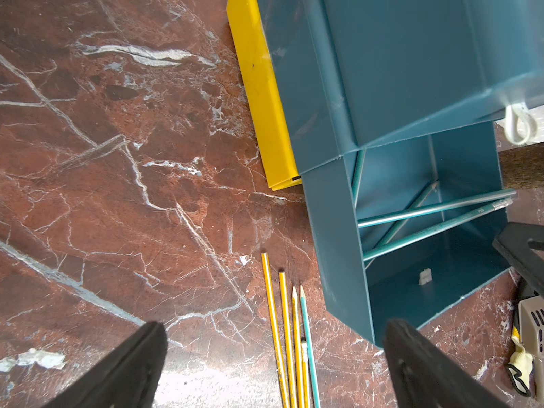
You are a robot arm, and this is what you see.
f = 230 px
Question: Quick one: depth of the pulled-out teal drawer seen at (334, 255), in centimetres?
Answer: It's about 18.1 centimetres away.

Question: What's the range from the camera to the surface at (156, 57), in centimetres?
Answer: I'd estimate 24.5 centimetres.

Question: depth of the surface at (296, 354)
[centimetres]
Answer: That's 27.2 centimetres.

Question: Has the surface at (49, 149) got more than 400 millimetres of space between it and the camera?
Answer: nope

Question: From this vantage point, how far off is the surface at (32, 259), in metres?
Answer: Its depth is about 0.197 metres.

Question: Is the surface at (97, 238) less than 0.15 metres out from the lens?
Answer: nope

